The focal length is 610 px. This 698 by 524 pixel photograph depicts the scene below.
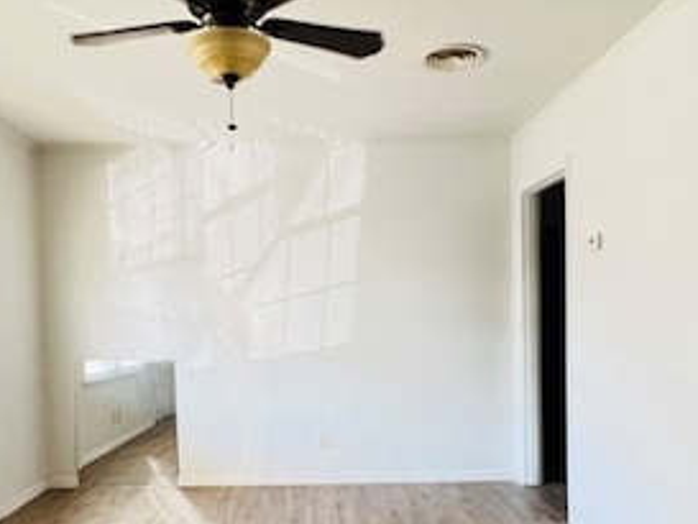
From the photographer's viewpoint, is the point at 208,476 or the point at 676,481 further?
the point at 208,476

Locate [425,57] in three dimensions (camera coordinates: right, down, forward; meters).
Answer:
(0.36, -0.97, 3.14)

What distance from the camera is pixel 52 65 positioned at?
3.07m

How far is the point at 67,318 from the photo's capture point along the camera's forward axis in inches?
181

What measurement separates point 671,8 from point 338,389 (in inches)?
122

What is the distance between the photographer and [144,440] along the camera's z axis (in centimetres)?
619

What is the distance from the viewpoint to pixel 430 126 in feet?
14.4

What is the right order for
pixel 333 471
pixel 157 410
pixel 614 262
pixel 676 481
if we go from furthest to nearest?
1. pixel 157 410
2. pixel 333 471
3. pixel 614 262
4. pixel 676 481

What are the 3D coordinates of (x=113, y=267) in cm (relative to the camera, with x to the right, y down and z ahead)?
(-183, 7, 463)

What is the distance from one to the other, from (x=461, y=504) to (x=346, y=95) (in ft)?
8.97

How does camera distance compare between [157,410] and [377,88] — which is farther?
[157,410]

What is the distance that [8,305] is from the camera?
4.07 meters

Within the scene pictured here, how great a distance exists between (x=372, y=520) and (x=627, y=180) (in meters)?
2.44

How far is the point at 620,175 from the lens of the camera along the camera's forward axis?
3.07 meters

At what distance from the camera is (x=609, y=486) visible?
3133 millimetres

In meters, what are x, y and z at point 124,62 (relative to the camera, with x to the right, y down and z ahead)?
(-1.11, -0.94, 3.04)

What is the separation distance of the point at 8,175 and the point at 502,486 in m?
4.13

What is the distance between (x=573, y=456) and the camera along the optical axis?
357 cm

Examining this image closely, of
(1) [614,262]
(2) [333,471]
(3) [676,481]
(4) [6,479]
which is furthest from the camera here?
(2) [333,471]

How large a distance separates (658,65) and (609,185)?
24.3 inches

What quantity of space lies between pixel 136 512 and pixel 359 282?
7.42 feet

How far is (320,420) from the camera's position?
4560 millimetres

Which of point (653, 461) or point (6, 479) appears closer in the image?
point (653, 461)
